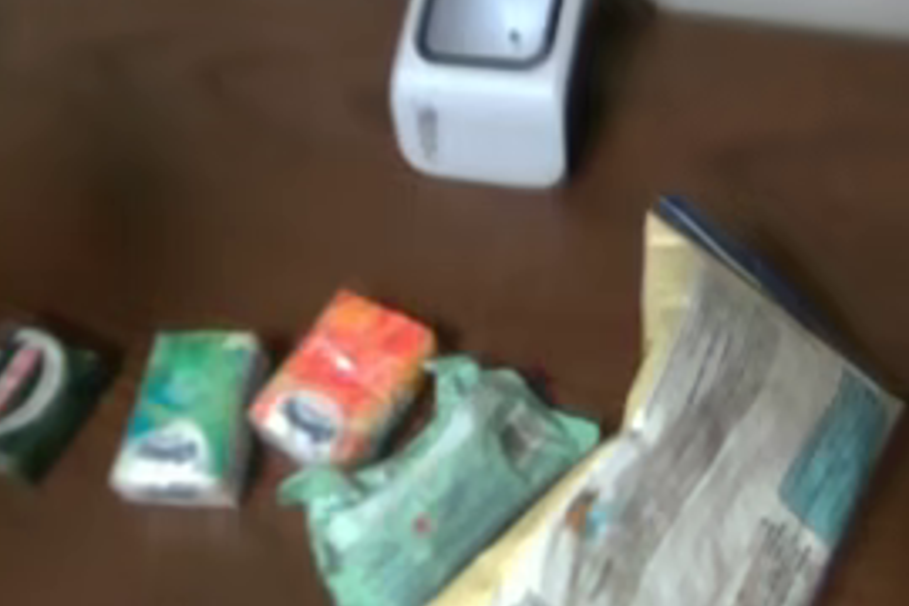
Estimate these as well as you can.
Give an estimate of the overall length of the packet @ [186, 439]. Round it.
8 cm

